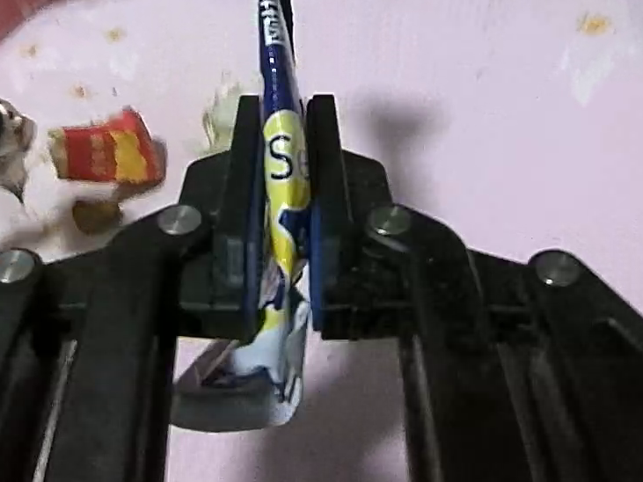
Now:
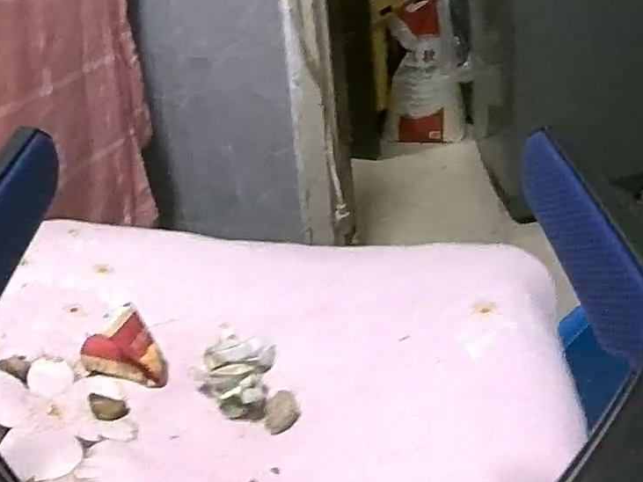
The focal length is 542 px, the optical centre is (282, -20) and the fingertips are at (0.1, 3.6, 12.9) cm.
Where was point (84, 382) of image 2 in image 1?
[71, 189]
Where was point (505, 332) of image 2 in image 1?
[624, 61]
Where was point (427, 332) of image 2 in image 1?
[520, 61]
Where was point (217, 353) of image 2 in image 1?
[215, 118]
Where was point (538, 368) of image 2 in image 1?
out of view
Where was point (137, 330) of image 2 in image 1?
[127, 123]
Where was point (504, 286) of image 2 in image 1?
out of view
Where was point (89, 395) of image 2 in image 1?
[74, 204]
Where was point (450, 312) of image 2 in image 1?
[548, 31]
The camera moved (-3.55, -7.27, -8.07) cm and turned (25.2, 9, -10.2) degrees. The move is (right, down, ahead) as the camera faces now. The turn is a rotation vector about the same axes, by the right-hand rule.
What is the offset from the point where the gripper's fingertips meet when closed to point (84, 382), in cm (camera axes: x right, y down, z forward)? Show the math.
Match in image 1: (71, 189)
Lens distortion: too large to triangulate
Depth by eye ≈ 23.7 cm
Right of the camera ≈ -11.6 cm
Down from the camera ≈ 23.7 cm
From the fingertips = (right, down, depth) - fingertips = (-11.6, 23.7, 23.7) - (0.1, 3.6, 12.9) = (-11.7, 20.1, 10.8) cm
If I closed now, would that point be between the fingertips? no
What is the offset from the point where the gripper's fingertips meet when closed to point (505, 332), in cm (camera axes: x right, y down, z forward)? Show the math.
Match in image 1: (624, 61)
Lens distortion: too large to triangulate
Depth by eye ≈ 24.1 cm
Right of the camera ≈ 12.7 cm
Down from the camera ≈ 20.1 cm
From the fingertips = (right, down, depth) - fingertips = (12.7, 20.1, 24.1) - (0.1, 3.6, 12.9) = (12.6, 16.5, 11.2) cm
If I closed now, would that point be between the fingertips? no
